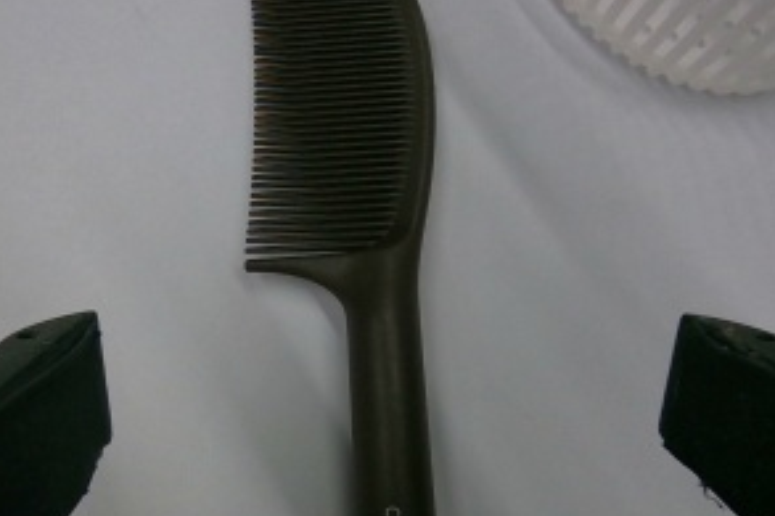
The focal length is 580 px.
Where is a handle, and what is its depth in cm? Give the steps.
Position in the image: (384, 334)
Endpoints: (356, 456), (430, 451)
Size in pixels = √((430 − 356)² + (456 − 451)²) = 74 px
Physical size ≈ 1.7 cm
Distance from the camera = focal length × physical size / size in pixels = 580 × 1.7 / 74 = 13.3 cm
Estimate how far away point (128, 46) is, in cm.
17.1
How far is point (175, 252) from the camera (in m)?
0.158
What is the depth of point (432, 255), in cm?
15.9
